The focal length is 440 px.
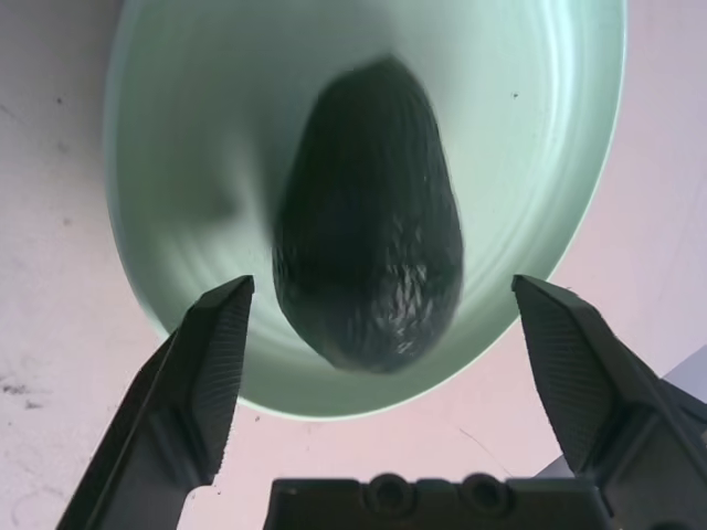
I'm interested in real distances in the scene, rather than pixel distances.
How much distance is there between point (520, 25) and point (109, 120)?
0.138 meters

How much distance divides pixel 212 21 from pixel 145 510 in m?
0.111

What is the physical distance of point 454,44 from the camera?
145 mm

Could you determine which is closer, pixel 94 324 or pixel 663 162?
pixel 94 324

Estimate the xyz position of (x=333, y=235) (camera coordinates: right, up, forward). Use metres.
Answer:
(-0.004, 0.007, 0.108)

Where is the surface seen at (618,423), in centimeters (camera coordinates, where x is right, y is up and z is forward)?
(4.8, -2.8, 7.6)

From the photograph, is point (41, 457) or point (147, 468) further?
point (41, 457)

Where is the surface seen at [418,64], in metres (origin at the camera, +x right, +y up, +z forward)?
(0.023, 0.065, 0.142)

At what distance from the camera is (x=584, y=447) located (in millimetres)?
84

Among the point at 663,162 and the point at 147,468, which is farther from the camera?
the point at 663,162

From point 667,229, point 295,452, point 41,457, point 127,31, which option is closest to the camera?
point 127,31

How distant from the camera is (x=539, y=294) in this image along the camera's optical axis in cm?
10.8

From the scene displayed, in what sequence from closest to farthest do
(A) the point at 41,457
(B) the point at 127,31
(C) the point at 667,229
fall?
1. (B) the point at 127,31
2. (A) the point at 41,457
3. (C) the point at 667,229

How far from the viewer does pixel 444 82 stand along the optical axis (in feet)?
0.490

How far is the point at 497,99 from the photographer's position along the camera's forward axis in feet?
0.537

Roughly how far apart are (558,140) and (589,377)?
0.135 metres

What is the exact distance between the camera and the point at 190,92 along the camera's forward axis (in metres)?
0.116

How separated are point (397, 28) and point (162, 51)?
0.227 feet

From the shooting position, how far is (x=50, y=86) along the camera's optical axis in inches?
4.02

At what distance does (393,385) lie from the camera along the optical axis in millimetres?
191

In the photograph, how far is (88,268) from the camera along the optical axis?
12.4 centimetres

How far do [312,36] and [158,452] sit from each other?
0.111 metres

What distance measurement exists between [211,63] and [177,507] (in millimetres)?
107
